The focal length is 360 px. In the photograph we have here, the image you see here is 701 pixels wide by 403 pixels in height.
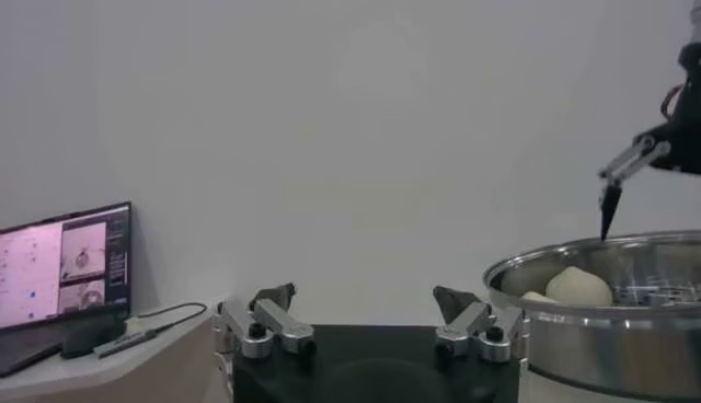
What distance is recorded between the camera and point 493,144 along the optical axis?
0.71 metres

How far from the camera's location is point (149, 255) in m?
0.84

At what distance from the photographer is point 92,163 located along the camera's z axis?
34.12 inches

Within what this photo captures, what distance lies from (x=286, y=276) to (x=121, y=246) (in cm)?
38.7

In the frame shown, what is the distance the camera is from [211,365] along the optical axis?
810 mm

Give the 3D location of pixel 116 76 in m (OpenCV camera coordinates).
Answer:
(-0.565, -0.304, 0.857)

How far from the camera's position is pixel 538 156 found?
69.2cm

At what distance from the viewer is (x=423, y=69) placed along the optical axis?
2.390 feet

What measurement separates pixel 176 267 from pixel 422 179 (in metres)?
0.59

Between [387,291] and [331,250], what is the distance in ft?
0.48

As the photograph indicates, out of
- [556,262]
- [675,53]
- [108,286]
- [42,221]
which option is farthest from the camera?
[42,221]

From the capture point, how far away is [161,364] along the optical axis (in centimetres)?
82.8

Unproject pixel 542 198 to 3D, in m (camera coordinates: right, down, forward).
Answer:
(0.368, -0.008, 0.692)

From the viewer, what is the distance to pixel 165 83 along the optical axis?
32.82 inches

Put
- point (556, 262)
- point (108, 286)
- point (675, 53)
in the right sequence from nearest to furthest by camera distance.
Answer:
point (556, 262)
point (675, 53)
point (108, 286)

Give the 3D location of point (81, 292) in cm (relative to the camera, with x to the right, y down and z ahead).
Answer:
(-60.4, 20.1, 79.7)

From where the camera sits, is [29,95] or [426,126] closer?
[426,126]

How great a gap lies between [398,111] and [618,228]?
0.47 m

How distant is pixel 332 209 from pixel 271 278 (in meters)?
0.20

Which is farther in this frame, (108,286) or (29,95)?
(29,95)

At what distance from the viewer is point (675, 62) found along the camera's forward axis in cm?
64.6

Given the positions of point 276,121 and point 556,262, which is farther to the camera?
point 276,121

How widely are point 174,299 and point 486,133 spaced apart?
77.2 centimetres
